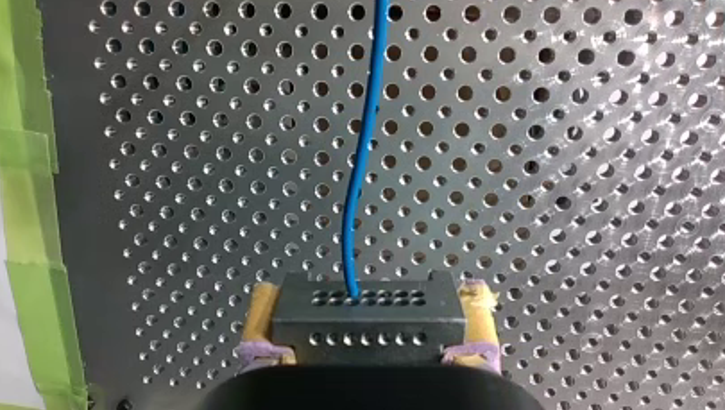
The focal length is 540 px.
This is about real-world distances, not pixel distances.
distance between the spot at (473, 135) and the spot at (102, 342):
29.3 centimeters
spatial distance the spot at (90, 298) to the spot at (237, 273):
10.7 centimeters
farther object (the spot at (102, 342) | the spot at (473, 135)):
the spot at (102, 342)
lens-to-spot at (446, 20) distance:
28.8 centimeters
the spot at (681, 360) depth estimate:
33.4 centimeters
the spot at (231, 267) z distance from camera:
35.1 centimeters
